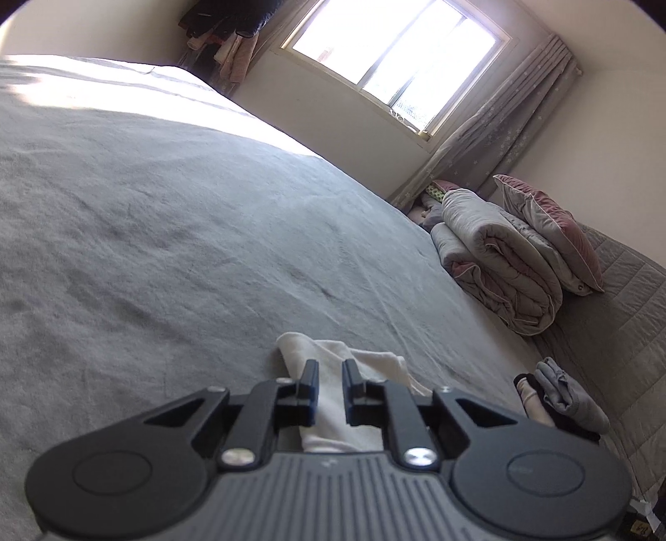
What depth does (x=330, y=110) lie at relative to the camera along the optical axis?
2.08 meters

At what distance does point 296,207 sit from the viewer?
0.53 meters

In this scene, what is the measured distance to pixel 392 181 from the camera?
2.32 metres

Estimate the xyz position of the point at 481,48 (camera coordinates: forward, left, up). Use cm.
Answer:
(180.0, -132.4, 211.0)

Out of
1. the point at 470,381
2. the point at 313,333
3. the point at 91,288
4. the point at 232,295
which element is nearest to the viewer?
the point at 91,288

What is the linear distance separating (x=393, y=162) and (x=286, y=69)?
1128 millimetres

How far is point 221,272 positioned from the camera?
0.872 ft

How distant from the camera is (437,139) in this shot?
84.06 inches

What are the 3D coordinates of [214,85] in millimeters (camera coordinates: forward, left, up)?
(1852, 855, 1570)

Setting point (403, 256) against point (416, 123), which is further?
point (416, 123)

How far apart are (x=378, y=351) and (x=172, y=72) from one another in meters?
1.38

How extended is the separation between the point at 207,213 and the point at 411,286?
0.41 m

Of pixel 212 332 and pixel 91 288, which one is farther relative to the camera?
pixel 212 332

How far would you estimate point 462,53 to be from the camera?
185.6 centimetres

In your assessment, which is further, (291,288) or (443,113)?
(443,113)

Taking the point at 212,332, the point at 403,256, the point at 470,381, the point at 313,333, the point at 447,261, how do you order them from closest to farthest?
the point at 212,332
the point at 313,333
the point at 470,381
the point at 403,256
the point at 447,261

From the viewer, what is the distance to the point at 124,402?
0.422ft

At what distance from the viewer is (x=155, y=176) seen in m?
0.32

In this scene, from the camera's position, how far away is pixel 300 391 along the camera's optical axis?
10.6 centimetres

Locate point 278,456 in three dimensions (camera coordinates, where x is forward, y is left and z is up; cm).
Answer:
(6.0, 1.1, -3.6)

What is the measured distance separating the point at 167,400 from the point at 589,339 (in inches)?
50.30

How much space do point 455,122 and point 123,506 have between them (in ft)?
8.71

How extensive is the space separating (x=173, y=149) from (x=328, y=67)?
2.26 meters
